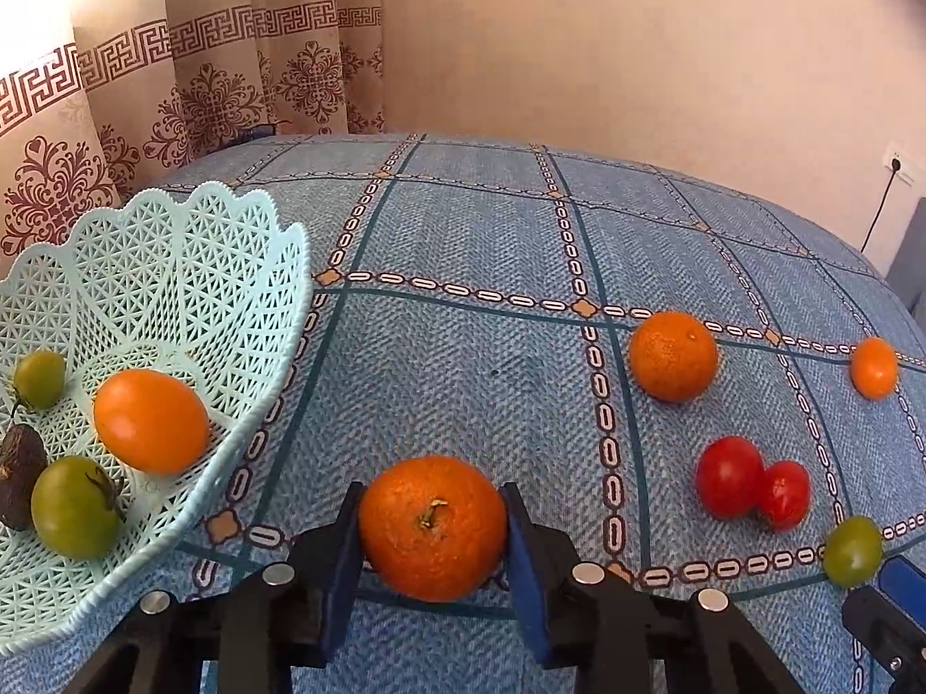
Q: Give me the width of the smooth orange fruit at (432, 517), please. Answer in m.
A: Roughly 0.036 meters.
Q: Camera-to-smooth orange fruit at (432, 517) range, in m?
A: Roughly 0.094 meters.
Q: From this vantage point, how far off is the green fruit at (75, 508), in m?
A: Roughly 0.090 meters.
